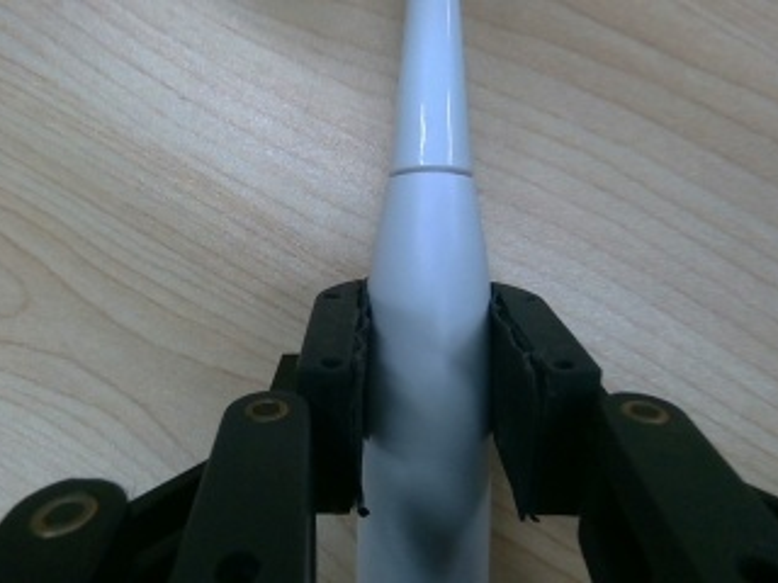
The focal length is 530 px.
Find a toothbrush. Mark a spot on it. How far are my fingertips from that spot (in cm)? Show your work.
Where the fingertips would meet: at (422, 321), depth ≈ 11.2 cm
Toothbrush: at (421, 538), depth ≈ 8.4 cm
Ahead = object depth - fingertip depth = 8.4 - 11.2 = -2.8 cm
Right of the fingertips ≈ -0.2 cm
Down from the fingertips ≈ 3.3 cm
Total distance = √(ahead² + right² + down²) = √((-2.8)² + (-0.2)² + 3.3²) = 4.3 cm
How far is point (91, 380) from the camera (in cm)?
11.7
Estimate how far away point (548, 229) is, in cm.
11.5
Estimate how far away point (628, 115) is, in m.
0.115
